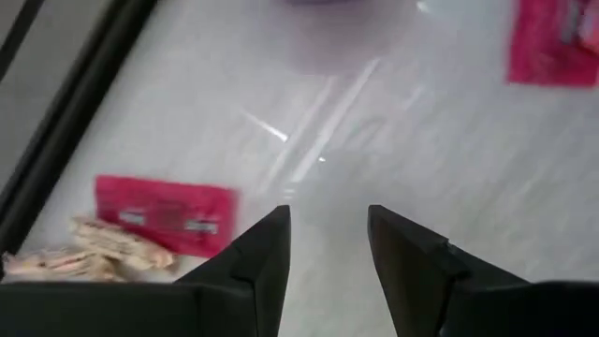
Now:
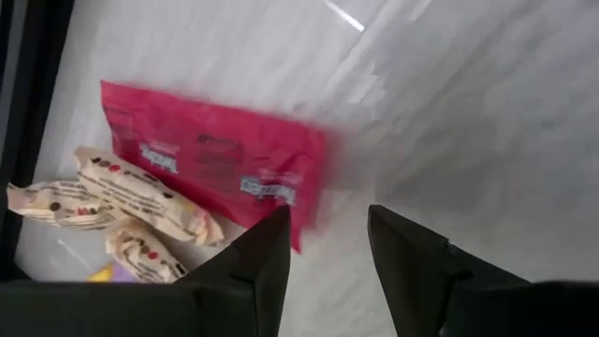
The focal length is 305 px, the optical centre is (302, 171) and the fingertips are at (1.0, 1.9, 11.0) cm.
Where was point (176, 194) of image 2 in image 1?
[142, 238]
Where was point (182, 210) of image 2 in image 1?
[146, 247]
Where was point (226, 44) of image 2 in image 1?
[182, 150]
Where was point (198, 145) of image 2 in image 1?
[159, 206]
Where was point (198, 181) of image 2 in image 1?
[158, 228]
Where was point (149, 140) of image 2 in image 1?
[126, 207]
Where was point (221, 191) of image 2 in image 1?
[173, 231]
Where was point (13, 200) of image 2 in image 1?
[6, 265]
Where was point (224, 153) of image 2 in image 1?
[174, 209]
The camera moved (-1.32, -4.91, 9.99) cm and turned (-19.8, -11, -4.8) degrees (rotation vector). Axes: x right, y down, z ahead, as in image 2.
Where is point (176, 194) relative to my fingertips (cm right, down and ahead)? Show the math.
In image 1: (142, 238)
Lens distortion: small
Corrected for the turn = (142, 238) rotated by (19.8, 11, 4.8) degrees = (212, 120)
Disparity in y = 120 - 194 = -74 px
Pixels from centre = 120 - 171 = -51 px
Depth = (focal length * move down - pixels from centre * move ahead) / disparity = (305 * (-4.91) - (-51) * 9.99) / (-74) = (-1497.55 - (-509.49)) / (-74) = -988.06 / (-74) = 13.4 cm
Right of the camera = (x - centre x) * depth / focal length = (176 - 302) * 13.4 / 305 = -5.5 cm
Down from the camera = (y - centre y) * depth / focal length = (194 - 171) * 13.4 / 305 = 1.0 cm
From the fingertips = (right, down, depth) - fingertips = (-5.5, 1.0, 13.4) - (1.0, 1.9, 11.0) = (-6.5, -0.9, 2.4) cm
Would the fingertips close on that exact spot? no
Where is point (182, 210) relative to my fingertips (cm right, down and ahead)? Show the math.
In image 1: (146, 247)
Lens distortion: small
Corrected for the turn = (146, 247) rotated by (19.8, 11, 4.8) degrees = (215, 128)
Disparity in y = 128 - 210 = -82 px
Pixels from centre = 128 - 171 = -43 px
Depth = (focal length * move down - pixels from centre * move ahead) / disparity = (305 * (-4.91) - (-43) * 9.99) / (-82) = (-1497.55 - (-429.57)) / (-82) = -1067.98 / (-82) = 13.0 cm
Right of the camera = (x - centre x) * depth / focal length = (182 - 302) * 13.0 / 305 = -5.1 cm
Down from the camera = (y - centre y) * depth / focal length = (210 - 171) * 13.0 / 305 = 1.7 cm
From the fingertips = (right, down, depth) - fingertips = (-5.1, 1.7, 13.0) - (1.0, 1.9, 11.0) = (-6.1, -0.2, 2.0) cm
Would the fingertips close on that exact spot? no
